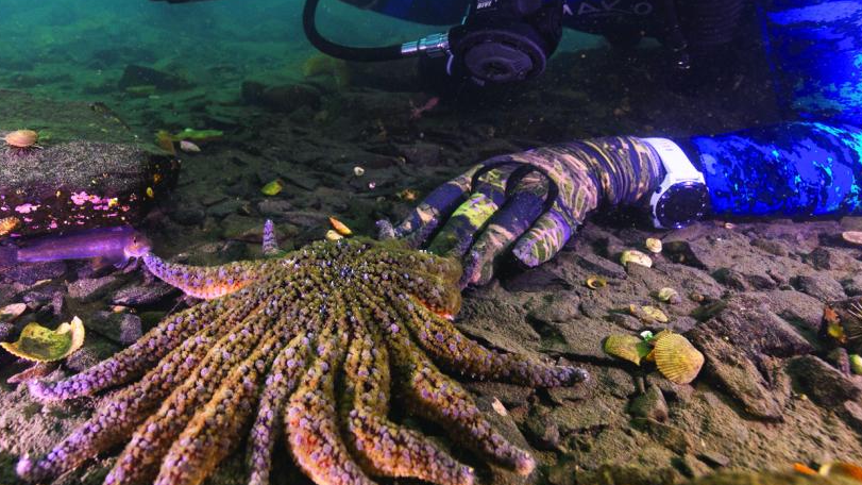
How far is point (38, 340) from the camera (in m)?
0.41
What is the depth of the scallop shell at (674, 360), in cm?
40.5
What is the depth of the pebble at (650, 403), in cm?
38.9
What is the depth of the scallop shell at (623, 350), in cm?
41.4
